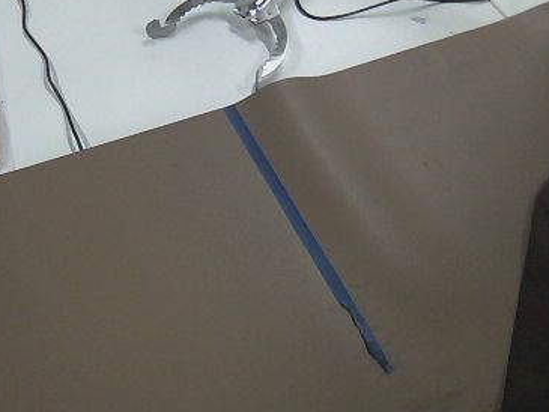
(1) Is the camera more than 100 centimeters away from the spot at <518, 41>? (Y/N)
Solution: N.
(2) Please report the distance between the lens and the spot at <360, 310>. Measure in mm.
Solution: About 496 millimeters.
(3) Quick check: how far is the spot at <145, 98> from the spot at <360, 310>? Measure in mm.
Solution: About 357 millimeters.
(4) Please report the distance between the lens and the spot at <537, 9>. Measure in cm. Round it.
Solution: About 71 centimeters.
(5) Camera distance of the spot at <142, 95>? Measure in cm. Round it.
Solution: About 73 centimeters.
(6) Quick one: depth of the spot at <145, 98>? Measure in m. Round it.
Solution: About 0.73 meters.
